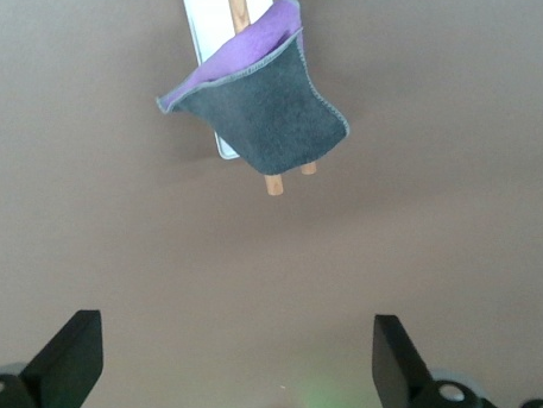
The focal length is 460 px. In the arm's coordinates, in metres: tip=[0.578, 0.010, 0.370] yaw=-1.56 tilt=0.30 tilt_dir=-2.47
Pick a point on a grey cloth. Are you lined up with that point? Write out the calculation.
Grey cloth: at (267, 110)
Going straight down, the gripper lands at: (194, 115)
Error right in the image ≈ 0.058 m
Error up in the image ≈ 0.029 m
Image right, in the arm's axes = (cos(yaw), sin(yaw)) = (cos(-1.56), sin(-1.56)) = (0.011, -1.000)
Image up, in the arm's axes = (-sin(yaw), cos(yaw)) = (1.000, 0.011)
Move = error right * image right + error up * image up = 0.058 * (0.011, -1.000) + 0.029 * (1.000, 0.011) = (0.030, -0.058) m
Goal = tip + move = (0.578, 0.010) + (0.030, -0.058) = (0.608, -0.048) m
Distance to move = sqrt(0.030^2 + (-0.058)^2) = 0.065 m
Lined up (within 0.02 m)? 0.065 >= 0.02, so no
